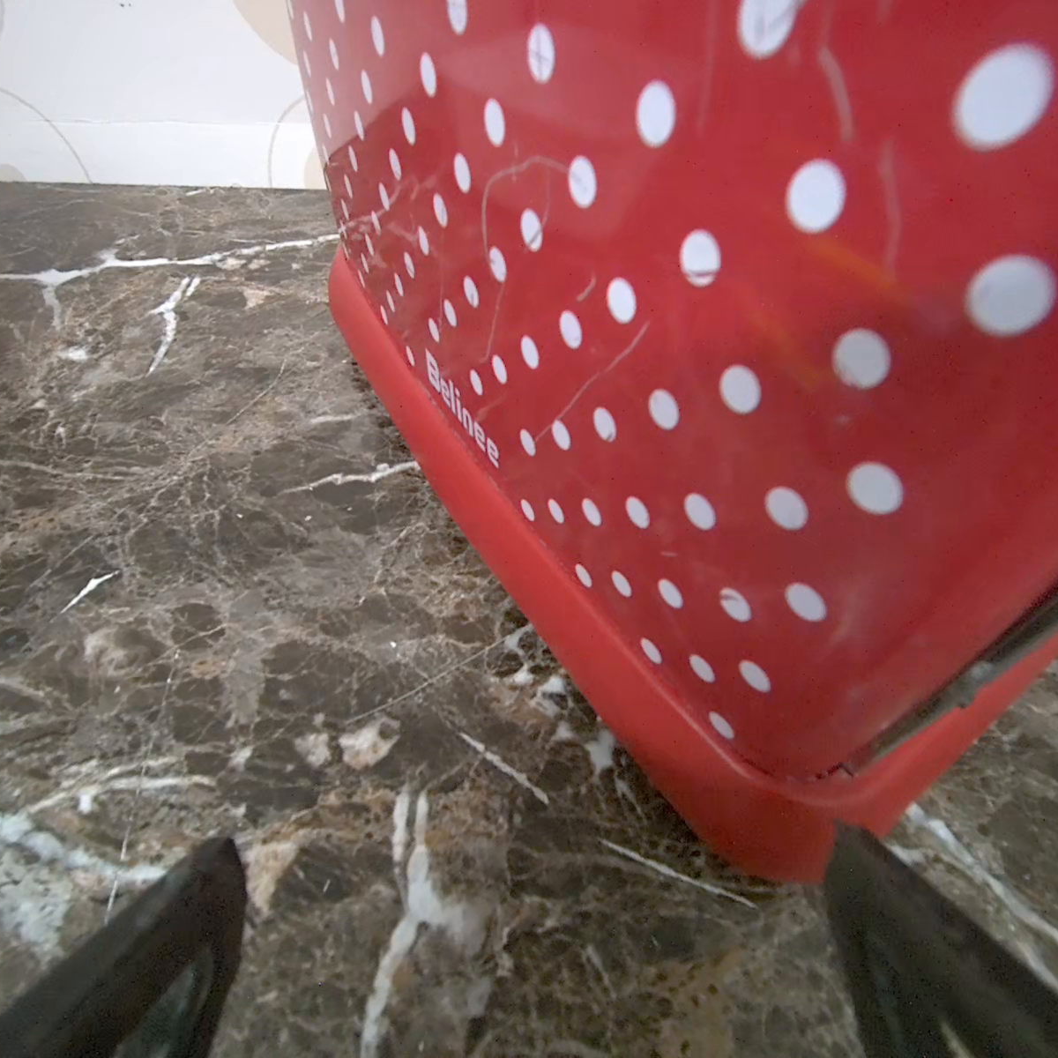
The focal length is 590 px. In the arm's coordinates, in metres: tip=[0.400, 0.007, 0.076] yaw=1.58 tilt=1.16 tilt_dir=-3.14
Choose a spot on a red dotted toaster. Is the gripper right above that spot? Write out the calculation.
Red dotted toaster: at (789, 365)
Spot straight below the gripper: (531, 928)
Gap right in the image ≈ 0.029 m
Gap up in the image ≈ 0.040 m
Image right, in the arm's axes = (cos(yaw), sin(yaw)) = (cos(1.58), sin(1.58)) = (-0.009, 1.000)
Image up, in the arm's axes = (-sin(yaw), cos(yaw)) = (-1.000, -0.009)
Move = gap right × image right + gap up × image up = 0.029 × (-0.009, 1.000) + 0.040 × (-1.000, -0.009) = (-0.040, 0.029) m
Target = tip + move = (0.400, 0.007) + (-0.040, 0.029) = (0.360, 0.036) m
Distance to move = √((-0.040)² + 0.029²) = 0.049 m
Lined up (within 0.02 m)? 0.049 ≥ 0.02, so no
